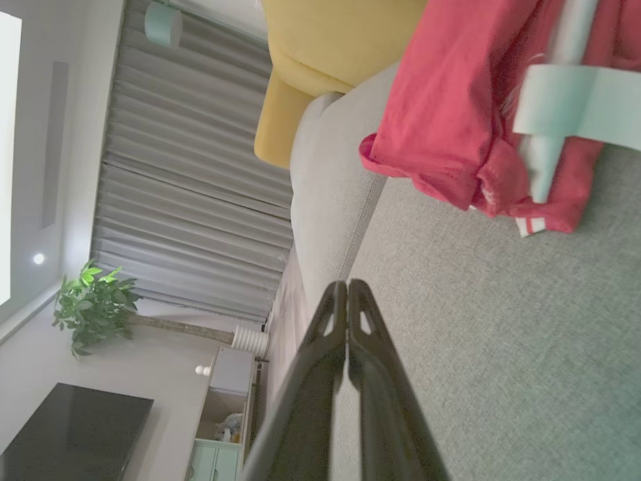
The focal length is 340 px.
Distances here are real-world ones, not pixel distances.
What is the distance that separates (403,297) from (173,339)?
3.81 metres

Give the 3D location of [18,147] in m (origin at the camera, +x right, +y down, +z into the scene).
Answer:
(-2.375, -0.728, 2.817)

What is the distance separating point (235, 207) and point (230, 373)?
175.8cm

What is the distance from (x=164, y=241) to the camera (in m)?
3.88

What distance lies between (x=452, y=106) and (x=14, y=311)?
14.103ft

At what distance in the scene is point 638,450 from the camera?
9.2cm

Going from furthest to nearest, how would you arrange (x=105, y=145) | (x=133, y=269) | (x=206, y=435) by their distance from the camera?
1. (x=133, y=269)
2. (x=105, y=145)
3. (x=206, y=435)

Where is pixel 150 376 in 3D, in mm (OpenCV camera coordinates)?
(-1517, 1214, 3059)

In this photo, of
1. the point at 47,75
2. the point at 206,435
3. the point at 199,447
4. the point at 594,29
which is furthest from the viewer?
the point at 47,75

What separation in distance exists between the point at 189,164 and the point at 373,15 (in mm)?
3395

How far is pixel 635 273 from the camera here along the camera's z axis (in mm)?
109

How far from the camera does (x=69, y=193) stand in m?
3.58

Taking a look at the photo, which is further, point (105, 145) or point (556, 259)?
point (105, 145)

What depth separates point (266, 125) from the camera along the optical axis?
110.35 inches

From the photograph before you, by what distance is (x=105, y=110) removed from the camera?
3.37 meters

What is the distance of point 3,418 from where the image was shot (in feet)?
7.68

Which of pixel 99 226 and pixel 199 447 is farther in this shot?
pixel 99 226

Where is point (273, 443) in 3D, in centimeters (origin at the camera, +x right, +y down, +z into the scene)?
(-0.8, 3.5, 5.6)

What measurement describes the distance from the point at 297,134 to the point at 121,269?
267.6 centimetres

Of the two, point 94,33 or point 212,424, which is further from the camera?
point 94,33

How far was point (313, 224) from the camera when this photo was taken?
2.757ft

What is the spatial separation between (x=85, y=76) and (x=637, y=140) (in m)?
4.13

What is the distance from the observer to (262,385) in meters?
3.15
